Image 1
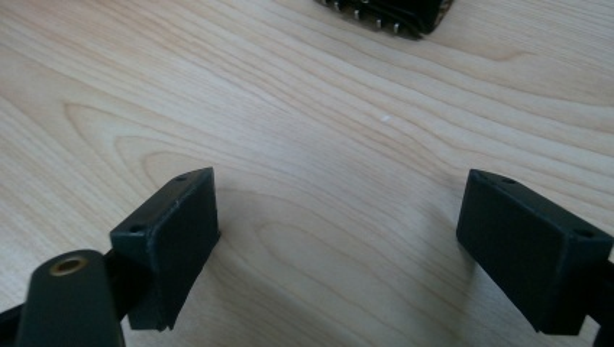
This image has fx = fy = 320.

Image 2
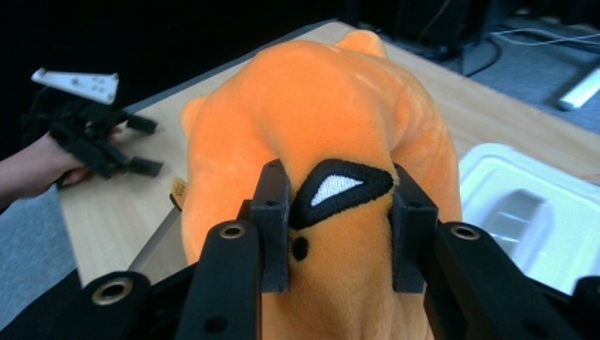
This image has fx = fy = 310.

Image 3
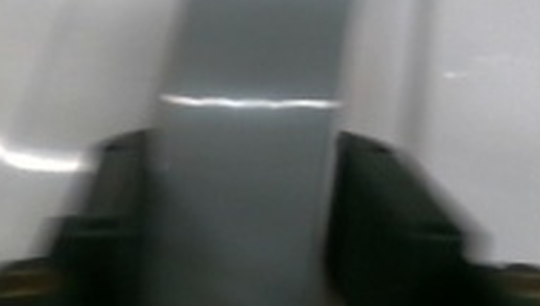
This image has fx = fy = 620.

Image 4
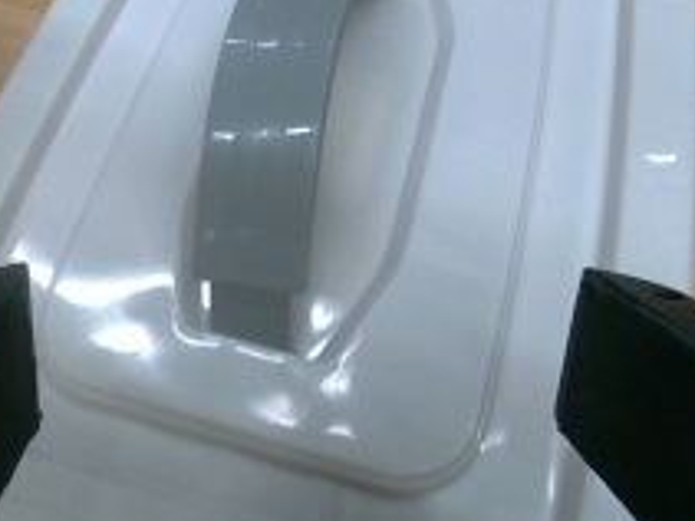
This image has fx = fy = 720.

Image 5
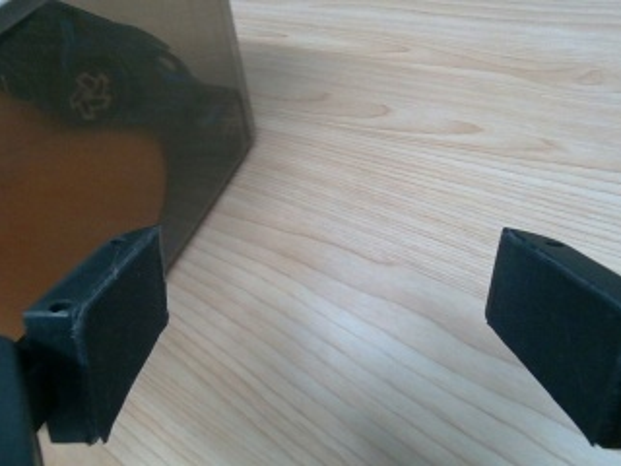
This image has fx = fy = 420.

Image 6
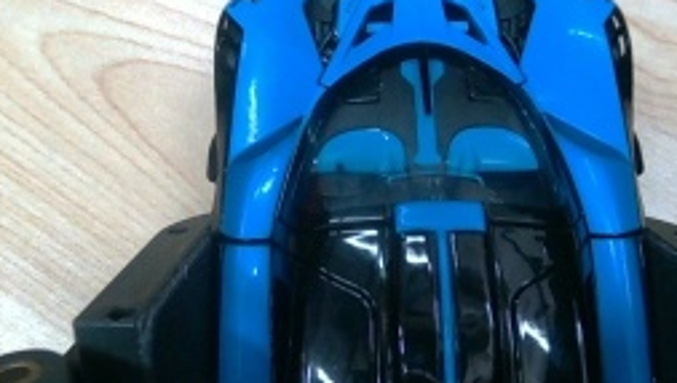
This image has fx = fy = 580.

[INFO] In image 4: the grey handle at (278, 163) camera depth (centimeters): 13.8
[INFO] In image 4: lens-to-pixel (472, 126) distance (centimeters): 19.3
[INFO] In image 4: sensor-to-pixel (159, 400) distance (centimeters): 15.3
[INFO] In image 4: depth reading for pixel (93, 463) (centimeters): 14.6
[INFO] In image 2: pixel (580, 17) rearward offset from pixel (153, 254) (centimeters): 130.0
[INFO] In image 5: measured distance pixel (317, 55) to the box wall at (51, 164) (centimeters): 21.1
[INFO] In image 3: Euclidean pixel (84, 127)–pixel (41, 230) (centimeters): 2.4
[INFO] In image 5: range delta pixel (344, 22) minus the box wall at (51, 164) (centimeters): 18.4
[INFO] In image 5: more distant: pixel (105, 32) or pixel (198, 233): pixel (198, 233)
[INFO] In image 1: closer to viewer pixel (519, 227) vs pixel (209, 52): pixel (519, 227)
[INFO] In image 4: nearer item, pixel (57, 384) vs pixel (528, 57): pixel (57, 384)
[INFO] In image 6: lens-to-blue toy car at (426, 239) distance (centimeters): 7.7
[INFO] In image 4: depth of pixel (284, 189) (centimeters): 13.8
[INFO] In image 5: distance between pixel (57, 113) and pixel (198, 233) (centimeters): 9.1
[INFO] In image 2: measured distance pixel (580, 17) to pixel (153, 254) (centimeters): 230.9
